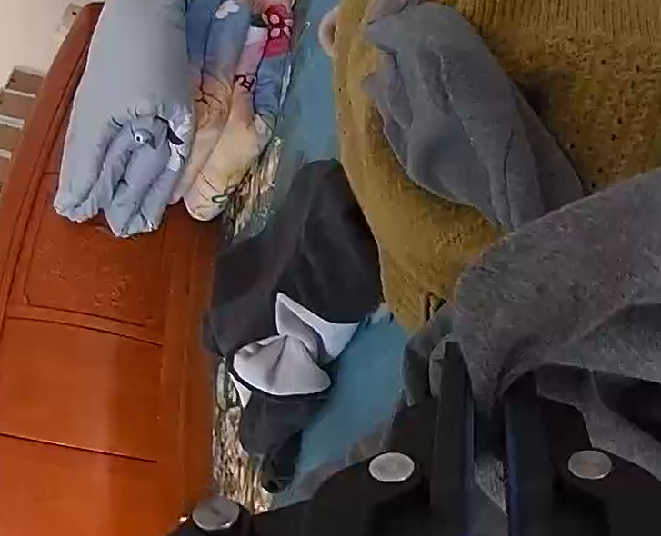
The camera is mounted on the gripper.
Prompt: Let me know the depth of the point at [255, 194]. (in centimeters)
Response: 113.6 cm or so.

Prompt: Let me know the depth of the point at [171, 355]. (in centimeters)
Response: 121.5 cm or so.

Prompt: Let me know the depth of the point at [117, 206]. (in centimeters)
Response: 120.6 cm or so.

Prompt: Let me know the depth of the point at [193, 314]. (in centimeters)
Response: 128.9 cm or so.

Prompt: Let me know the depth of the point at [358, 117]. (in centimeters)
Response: 44.8 cm or so.

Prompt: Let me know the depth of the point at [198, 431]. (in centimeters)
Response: 115.3 cm or so.

